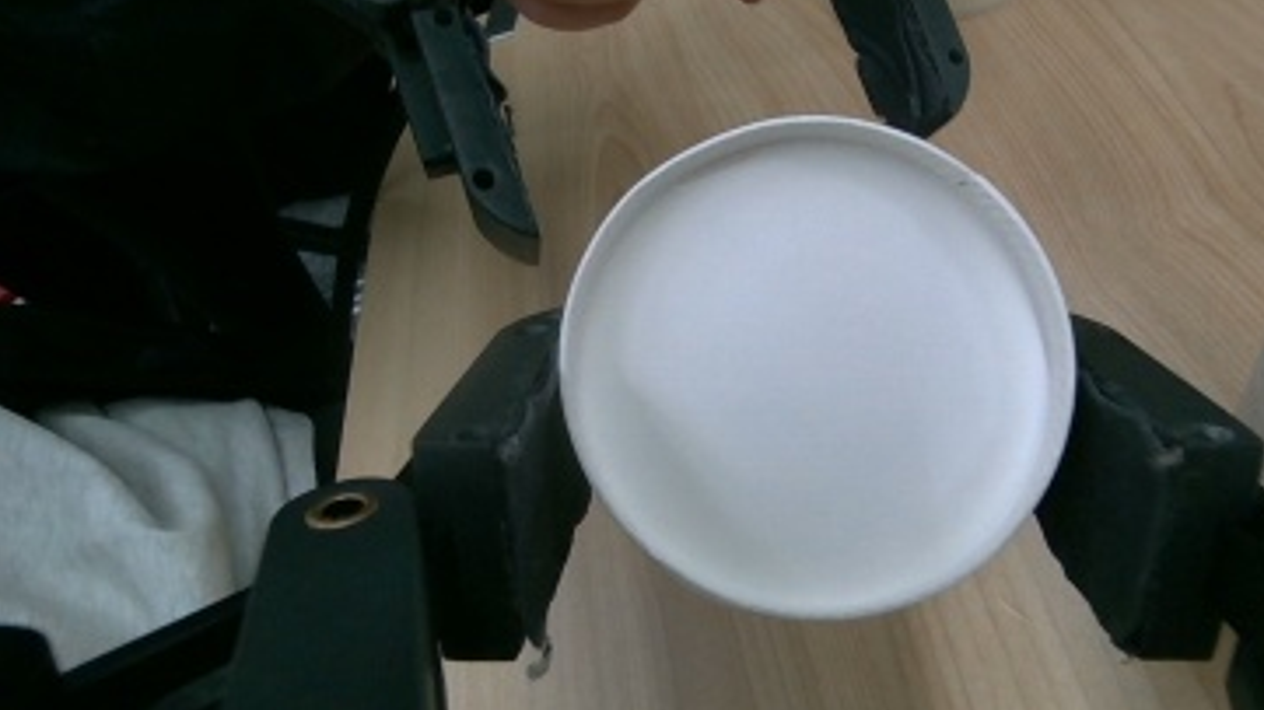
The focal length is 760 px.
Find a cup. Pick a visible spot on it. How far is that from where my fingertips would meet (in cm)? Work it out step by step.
Where the fingertips would meet: pixel (797, 365), depth ≈ 11.2 cm
Cup: pixel (814, 382), depth ≈ 8.0 cm
Forward = object depth - fingertip depth = 8.0 - 11.2 = -3.2 cm
Right of the fingertips ≈ -0.1 cm
Down from the fingertips ≈ 0.0 cm
Straight-line distance = √(forward² + right² + down²) = √((-3.2)² + (-0.1)² + 0.0²) = 3.2 cm
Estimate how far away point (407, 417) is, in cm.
28.8
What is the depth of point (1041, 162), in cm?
27.1
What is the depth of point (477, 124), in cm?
12.1
